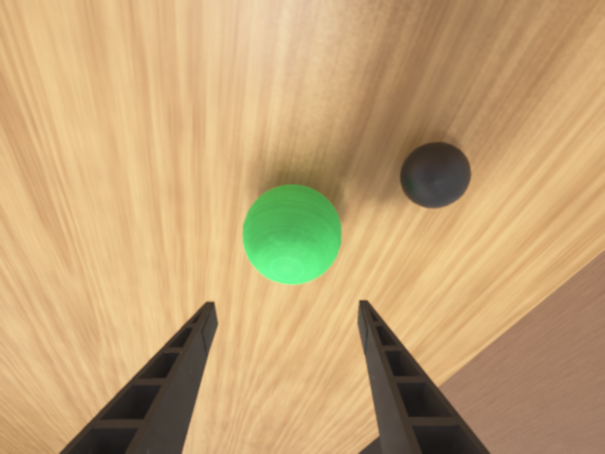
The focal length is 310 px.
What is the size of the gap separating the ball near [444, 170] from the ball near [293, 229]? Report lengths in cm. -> about 4.3 centimeters
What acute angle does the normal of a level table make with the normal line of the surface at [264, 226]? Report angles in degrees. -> about 52°
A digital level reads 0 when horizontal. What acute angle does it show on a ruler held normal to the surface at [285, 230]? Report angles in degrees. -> about 43°
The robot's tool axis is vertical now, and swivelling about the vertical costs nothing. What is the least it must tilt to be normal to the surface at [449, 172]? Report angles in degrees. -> about 36°
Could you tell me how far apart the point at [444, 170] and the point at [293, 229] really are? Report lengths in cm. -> about 8.9 centimeters
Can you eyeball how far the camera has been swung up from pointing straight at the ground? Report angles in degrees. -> about 40°
